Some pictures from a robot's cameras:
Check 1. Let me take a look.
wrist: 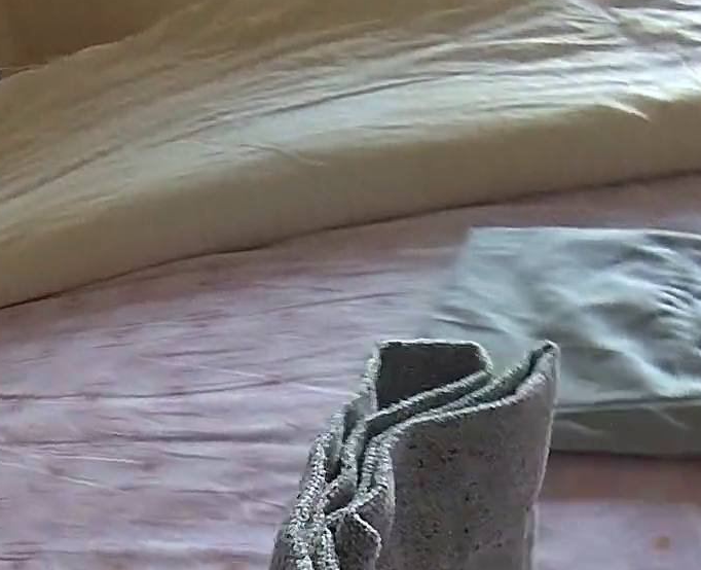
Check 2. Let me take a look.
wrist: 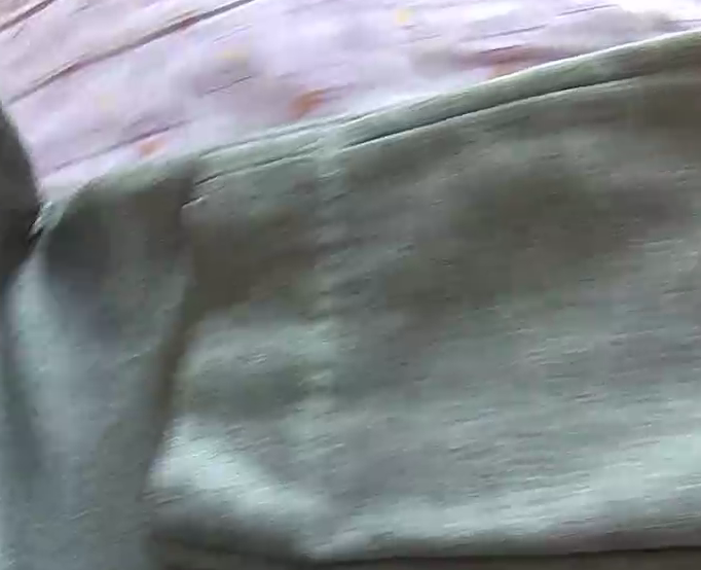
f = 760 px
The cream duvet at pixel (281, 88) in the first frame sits 940 mm from the camera.
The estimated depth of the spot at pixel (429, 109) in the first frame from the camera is 754 mm.
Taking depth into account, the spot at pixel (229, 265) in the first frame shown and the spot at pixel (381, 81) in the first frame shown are 298 mm apart.
